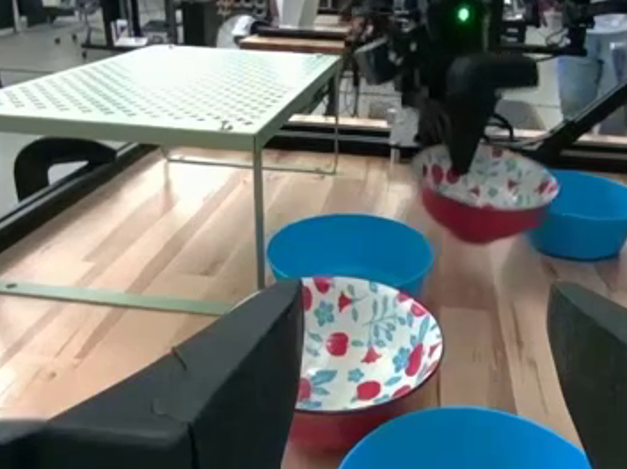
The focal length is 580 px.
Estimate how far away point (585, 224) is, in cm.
49.6
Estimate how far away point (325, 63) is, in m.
0.617
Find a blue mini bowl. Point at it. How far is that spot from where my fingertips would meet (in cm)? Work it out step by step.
Where the fingertips would meet: pixel (438, 312), depth ≈ 11.0 cm
Blue mini bowl: pixel (366, 247), depth ≈ 45.4 cm
Forward = object depth − fingertip depth = 45.4 − 11.0 = 34.4 cm
Right of the fingertips ≈ -2.4 cm
Down from the fingertips ≈ 1.0 cm
Total distance = √(forward² + right² + down²) = √(34.4² + (-2.4)² + 1.0²) = 34.5 cm
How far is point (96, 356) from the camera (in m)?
0.368
